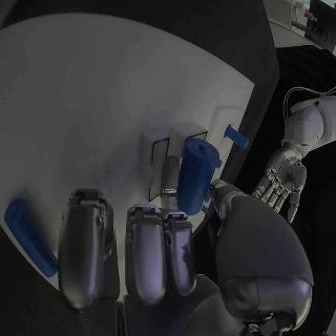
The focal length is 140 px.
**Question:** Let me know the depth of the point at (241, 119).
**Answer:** 29 cm

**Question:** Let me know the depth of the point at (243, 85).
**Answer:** 23 cm

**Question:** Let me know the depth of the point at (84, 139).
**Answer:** 8 cm

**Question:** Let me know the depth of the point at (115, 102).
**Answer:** 9 cm

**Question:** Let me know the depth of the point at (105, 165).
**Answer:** 10 cm

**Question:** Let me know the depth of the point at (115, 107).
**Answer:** 9 cm

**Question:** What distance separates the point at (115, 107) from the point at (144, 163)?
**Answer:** 5 cm

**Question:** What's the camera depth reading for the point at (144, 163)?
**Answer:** 13 cm

